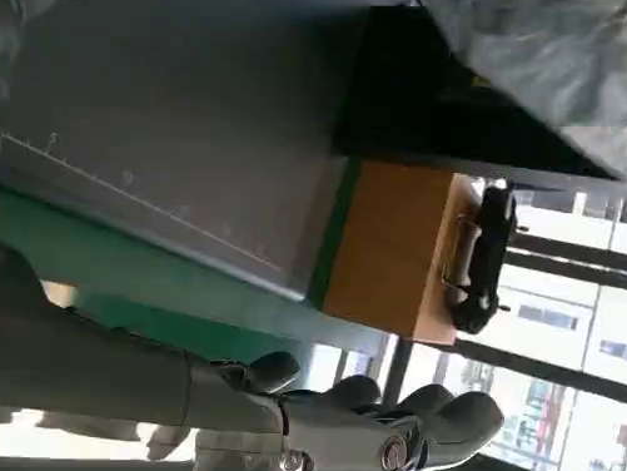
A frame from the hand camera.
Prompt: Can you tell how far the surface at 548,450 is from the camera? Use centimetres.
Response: about 275.3 cm

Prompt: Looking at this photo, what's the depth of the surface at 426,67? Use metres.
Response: about 0.508 m

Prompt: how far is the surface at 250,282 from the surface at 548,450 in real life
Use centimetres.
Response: about 285.7 cm

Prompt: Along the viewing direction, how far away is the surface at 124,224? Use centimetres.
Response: about 33.9 cm

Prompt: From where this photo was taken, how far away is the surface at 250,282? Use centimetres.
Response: about 46.8 cm

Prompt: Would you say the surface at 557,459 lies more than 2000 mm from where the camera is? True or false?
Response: true

